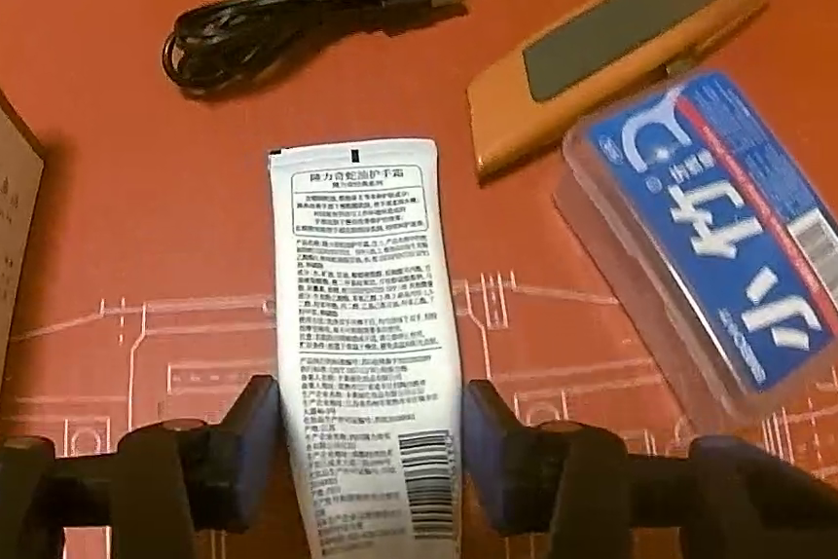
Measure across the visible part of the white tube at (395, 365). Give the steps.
True size ≈ 4.0 cm
Edges: (277, 371), (461, 363)
Size in the image = √((461 - 277)² + (371 - 363)²) = 184 px
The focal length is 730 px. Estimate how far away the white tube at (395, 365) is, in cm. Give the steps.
Depth = focal length · true size / size in the image = 730 · 4.0 / 184 = 15.9 cm
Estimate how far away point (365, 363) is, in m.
0.15
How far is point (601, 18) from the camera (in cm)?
20.0
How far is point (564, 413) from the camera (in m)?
0.17
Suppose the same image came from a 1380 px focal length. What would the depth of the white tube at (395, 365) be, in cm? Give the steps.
Depth = focal length · true size / size in the image = 1380 · 4.0 / 184 = 30.0 cm
